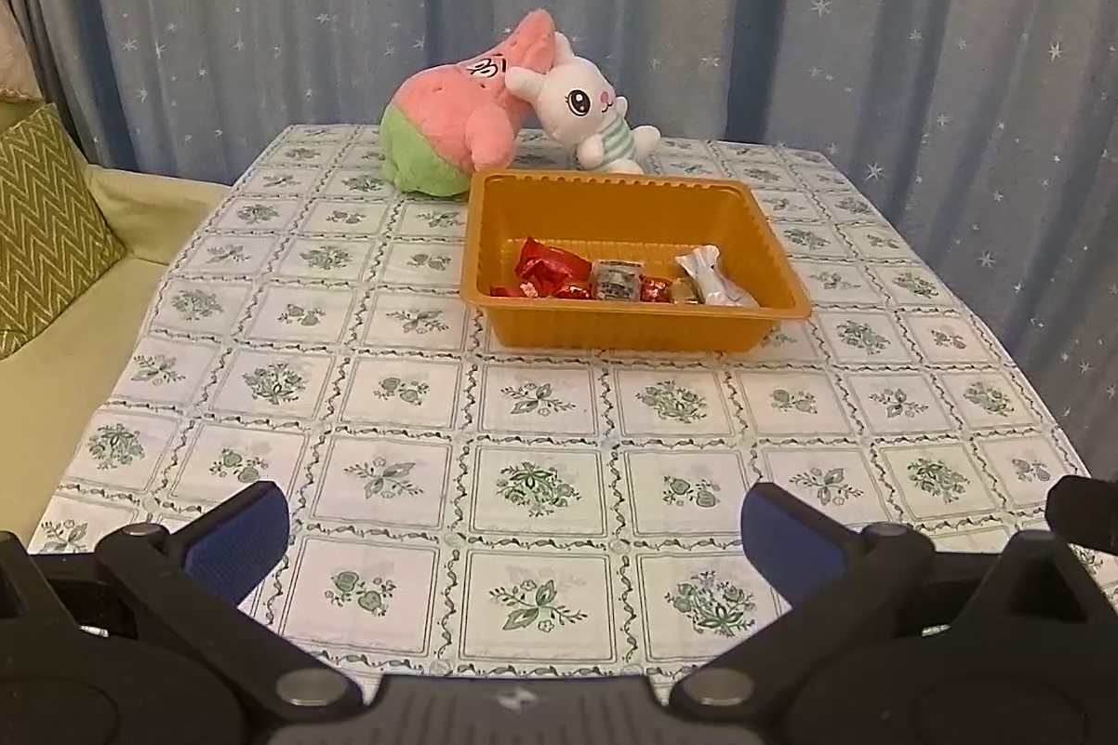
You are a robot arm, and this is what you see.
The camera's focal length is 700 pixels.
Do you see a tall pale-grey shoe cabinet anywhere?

no

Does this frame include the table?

yes

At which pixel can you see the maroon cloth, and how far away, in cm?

I don't see the maroon cloth anywhere in the frame.

